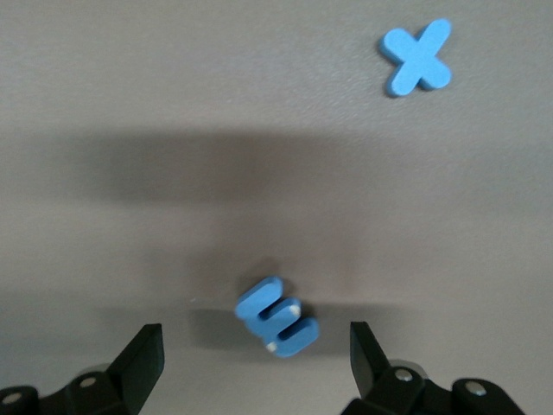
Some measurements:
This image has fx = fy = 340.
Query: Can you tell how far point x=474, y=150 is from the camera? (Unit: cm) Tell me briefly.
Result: The camera depth at point x=474, y=150 is 13.8 centimeters.
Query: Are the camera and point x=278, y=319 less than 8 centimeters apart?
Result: No.
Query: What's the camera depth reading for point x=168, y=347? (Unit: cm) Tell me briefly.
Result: The depth of point x=168, y=347 is 16.5 centimeters.
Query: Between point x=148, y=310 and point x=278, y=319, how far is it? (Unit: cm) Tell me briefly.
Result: Point x=278, y=319 and point x=148, y=310 sit about 6.3 centimeters from each other.
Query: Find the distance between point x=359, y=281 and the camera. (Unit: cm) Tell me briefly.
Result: The depth of point x=359, y=281 is 15.4 centimeters.
